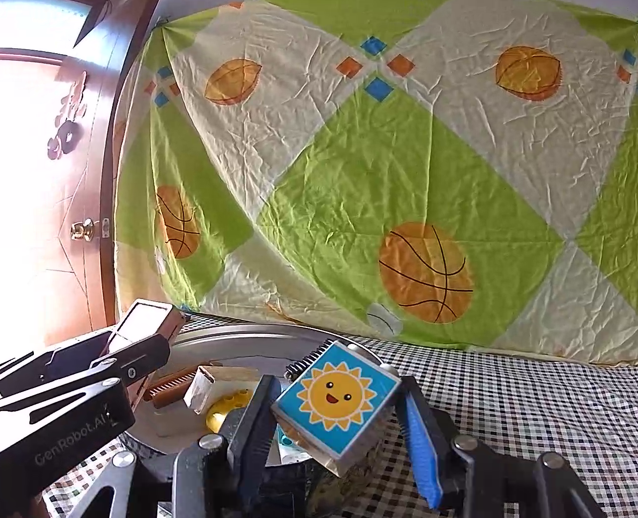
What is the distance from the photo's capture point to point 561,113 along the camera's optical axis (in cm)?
35.4

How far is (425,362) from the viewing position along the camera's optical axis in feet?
1.42

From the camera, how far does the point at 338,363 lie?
4.28 inches

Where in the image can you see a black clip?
[306,360]

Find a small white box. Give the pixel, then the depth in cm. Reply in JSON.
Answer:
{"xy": [201, 392], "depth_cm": 23.1}

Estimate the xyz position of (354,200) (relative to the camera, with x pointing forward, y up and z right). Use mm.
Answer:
(492, 96, 57)

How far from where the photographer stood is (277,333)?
0.39 metres

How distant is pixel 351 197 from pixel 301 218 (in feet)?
0.31

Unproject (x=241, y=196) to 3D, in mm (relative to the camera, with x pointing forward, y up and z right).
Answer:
(576, 123, -150)

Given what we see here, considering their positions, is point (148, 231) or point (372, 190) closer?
point (372, 190)

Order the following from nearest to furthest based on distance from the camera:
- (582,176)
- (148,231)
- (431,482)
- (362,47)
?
(431,482), (582,176), (362,47), (148,231)

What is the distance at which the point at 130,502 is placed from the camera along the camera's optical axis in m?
0.04

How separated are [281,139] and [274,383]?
499mm

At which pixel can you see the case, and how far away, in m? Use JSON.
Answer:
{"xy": [146, 320], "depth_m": 0.169}

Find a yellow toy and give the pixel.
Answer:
(226, 407)

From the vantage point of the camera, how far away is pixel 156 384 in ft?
0.82

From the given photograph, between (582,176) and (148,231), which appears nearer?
(582,176)

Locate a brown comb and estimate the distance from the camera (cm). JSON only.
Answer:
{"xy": [174, 388], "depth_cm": 24.8}

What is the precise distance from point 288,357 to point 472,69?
551mm

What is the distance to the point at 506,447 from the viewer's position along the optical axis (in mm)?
216

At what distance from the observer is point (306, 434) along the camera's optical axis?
8.8 cm

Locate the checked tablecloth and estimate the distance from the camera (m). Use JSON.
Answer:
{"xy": [557, 409], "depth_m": 0.263}

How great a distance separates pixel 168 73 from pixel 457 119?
0.70 meters
